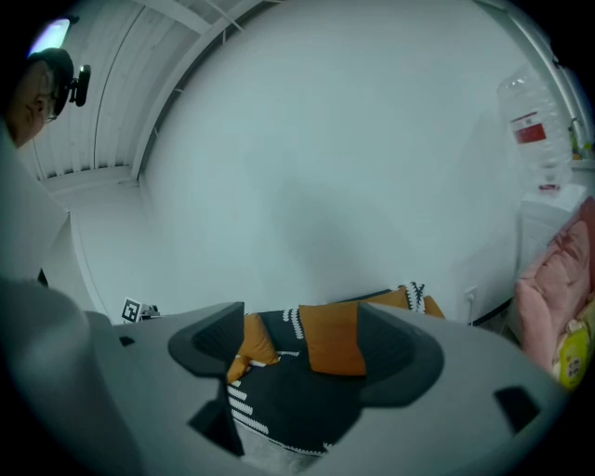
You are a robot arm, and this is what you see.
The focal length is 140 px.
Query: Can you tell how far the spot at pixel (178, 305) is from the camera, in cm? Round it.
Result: 129 cm
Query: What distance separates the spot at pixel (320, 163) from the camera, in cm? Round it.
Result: 56 cm
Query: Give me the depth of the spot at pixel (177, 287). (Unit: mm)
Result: 1344 mm
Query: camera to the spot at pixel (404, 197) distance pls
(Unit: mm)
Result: 477 mm
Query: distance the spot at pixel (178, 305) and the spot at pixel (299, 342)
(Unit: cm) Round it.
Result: 157 cm
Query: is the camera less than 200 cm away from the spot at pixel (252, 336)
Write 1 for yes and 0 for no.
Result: 1
